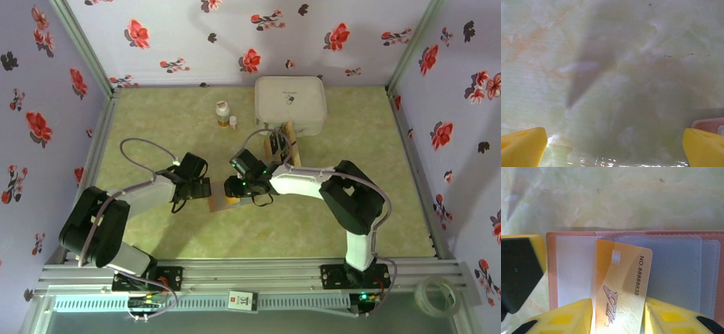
left or right of the gripper, the card holder at column 552, row 271? left
Still short of the card holder at column 552, row 271 after the jaws advance 4 centimetres straight ahead? Yes or no? Yes
Move the jaws to point at the gold credit card at column 621, row 285: how far each way? In cm, please. Leave out the unit. Positive means right and up. 0.3, 1.4
